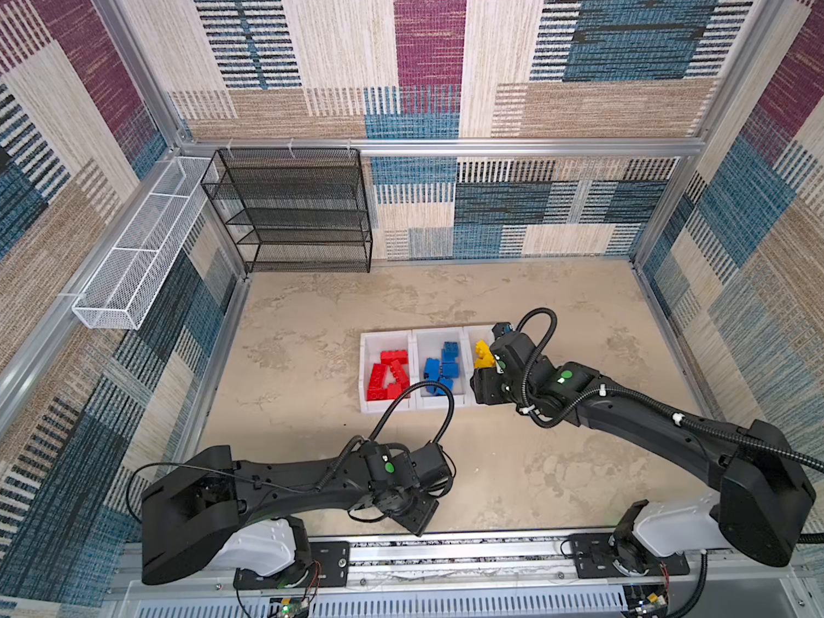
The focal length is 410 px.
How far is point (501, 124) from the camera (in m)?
0.944
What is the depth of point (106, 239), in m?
0.729
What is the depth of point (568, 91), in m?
0.884
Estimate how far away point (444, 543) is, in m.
0.786
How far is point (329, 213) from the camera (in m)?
1.132
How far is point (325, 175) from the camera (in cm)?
104.1
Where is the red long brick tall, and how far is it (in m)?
(376, 391), 0.942 m
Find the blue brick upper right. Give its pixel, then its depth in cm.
(431, 373), 95.0 cm
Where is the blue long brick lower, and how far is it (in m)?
(450, 368), 0.995 m
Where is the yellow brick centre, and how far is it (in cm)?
(484, 355), 98.3 cm
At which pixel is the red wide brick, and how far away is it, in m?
(387, 357), 0.994 m
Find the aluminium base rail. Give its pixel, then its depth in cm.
(395, 576), 73.9 cm
